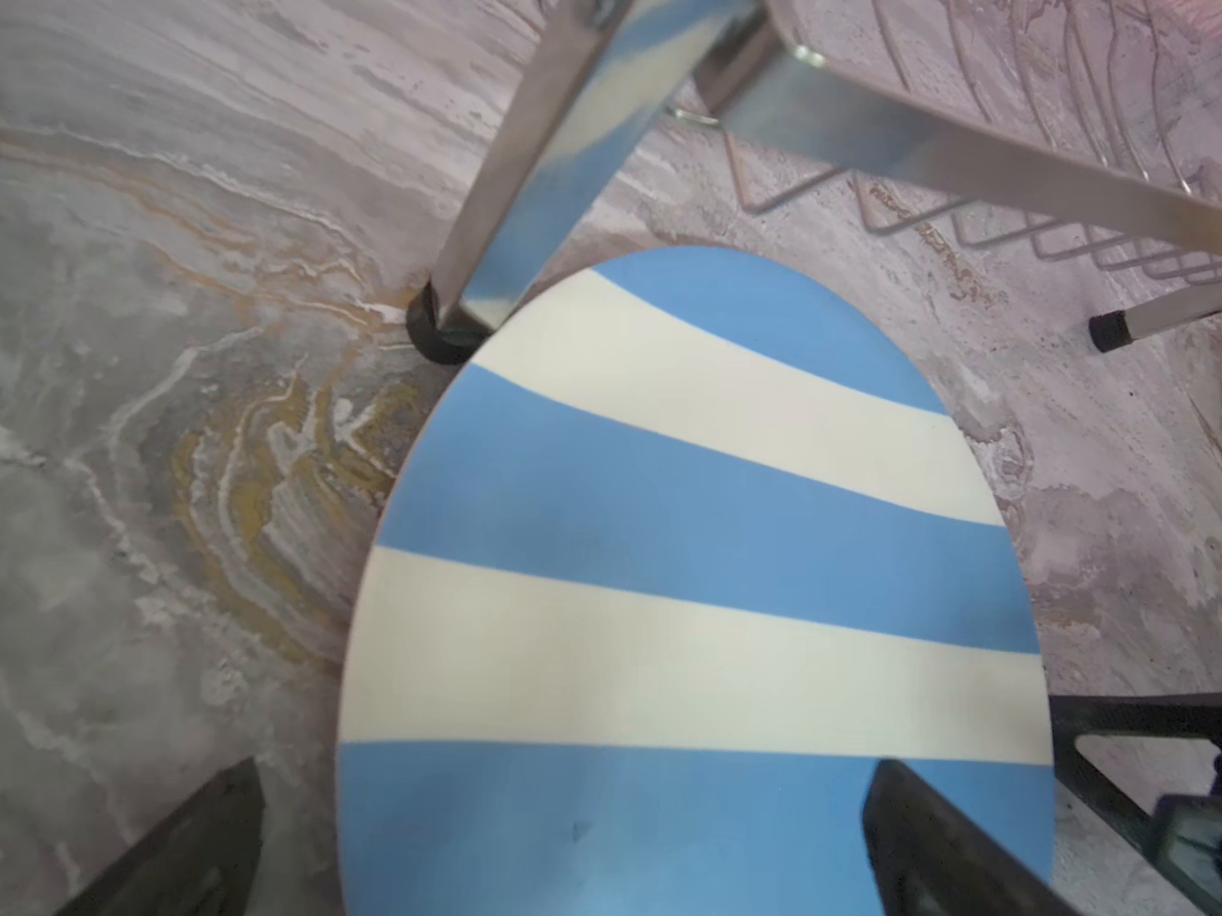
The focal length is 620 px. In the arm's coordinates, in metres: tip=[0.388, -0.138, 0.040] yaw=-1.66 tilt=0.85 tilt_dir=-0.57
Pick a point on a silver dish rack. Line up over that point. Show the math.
Silver dish rack: pixel (1035, 152)
Going straight down, the gripper lands at: (501, 770)
Offset right in the image ≈ 0.045 m
Offset up in the image ≈ 0.082 m
Image right, in the arm's axes = (cos(yaw), sin(yaw)) = (cos(-1.66), sin(-1.66)) = (-0.089, -0.996)
Image up, in the arm's axes = (-sin(yaw), cos(yaw)) = (0.996, -0.089)
Move = offset right × image right + offset up × image up = 0.045 × (-0.089, -0.996) + 0.082 × (0.996, -0.089) = (0.078, -0.052) m
Goal = tip + move = (0.388, -0.138) + (0.078, -0.052) = (0.466, -0.190) m
Distance to move = √(0.078² + (-0.052)²) = 0.094 m
Lined up before the move (within 0.02 m)? 0.094 ≥ 0.02, so no
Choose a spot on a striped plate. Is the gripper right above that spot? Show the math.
Striped plate: pixel (696, 599)
Going straight down, the gripper lands at: (501, 770)
Offset right in the image ≈ 0.048 m
Offset up in the image ≈ 0.028 m
Image right, in the arm's axes = (cos(yaw), sin(yaw)) = (cos(-1.66), sin(-1.66)) = (-0.089, -0.996)
Image up, in the arm's axes = (-sin(yaw), cos(yaw)) = (0.996, -0.089)
Move = offset right × image right + offset up × image up = 0.048 × (-0.089, -0.996) + 0.028 × (0.996, -0.089) = (0.024, -0.050) m
Goal = tip + move = (0.388, -0.138) + (0.024, -0.050) = (0.412, -0.188) m
Distance to move = √(0.024² + (-0.050)²) = 0.055 m
Lined up (within 0.02 m)? 0.055 ≥ 0.02, so no
